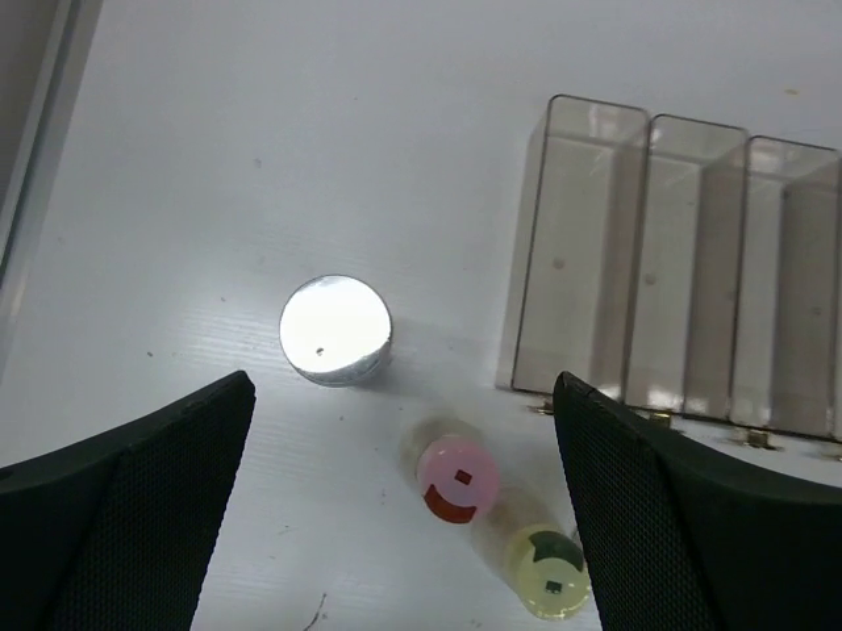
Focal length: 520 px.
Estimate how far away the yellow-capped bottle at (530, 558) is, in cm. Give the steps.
True size ≈ 4.6 cm
Opposite edges: (506, 580), (562, 531)
Size in pixels = sqrt((562 - 506)^2 + (580 - 531)^2) = 74 px
Depth = focal length * true size / size in pixels = 520 * 4.6 / 74 = 32.3 cm
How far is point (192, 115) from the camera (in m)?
0.42
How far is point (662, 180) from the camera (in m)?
0.45
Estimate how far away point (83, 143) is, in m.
0.41
